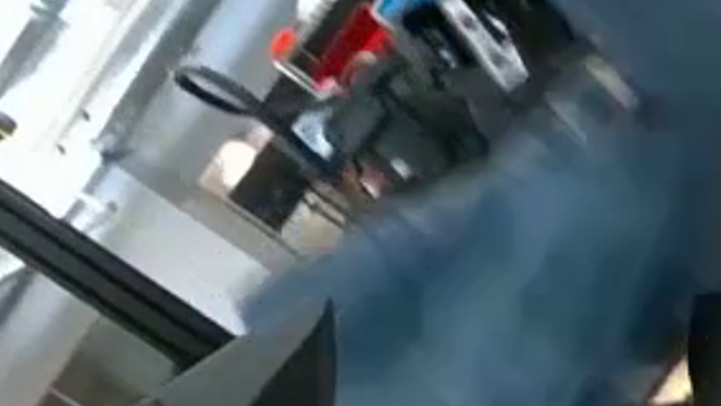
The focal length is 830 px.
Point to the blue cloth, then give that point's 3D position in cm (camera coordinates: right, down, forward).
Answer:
[602, 209], at (3.2, 0.1, 10.6)

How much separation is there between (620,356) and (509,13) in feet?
0.887

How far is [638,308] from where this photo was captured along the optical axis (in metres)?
0.108

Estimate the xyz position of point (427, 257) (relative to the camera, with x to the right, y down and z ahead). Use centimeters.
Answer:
(1.0, 0.8, 11.7)

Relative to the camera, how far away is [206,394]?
77mm

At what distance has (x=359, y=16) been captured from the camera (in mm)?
4261

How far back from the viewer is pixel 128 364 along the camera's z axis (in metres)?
5.000

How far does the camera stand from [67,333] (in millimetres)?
4976

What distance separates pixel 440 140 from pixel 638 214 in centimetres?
29.8

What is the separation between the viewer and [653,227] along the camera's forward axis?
4.12 inches

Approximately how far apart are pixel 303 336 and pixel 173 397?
0.059 feet

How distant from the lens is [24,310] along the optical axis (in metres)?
4.969

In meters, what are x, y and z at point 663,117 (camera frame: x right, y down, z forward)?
(0.039, -0.011, 0.102)

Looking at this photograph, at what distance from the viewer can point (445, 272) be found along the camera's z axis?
117 mm
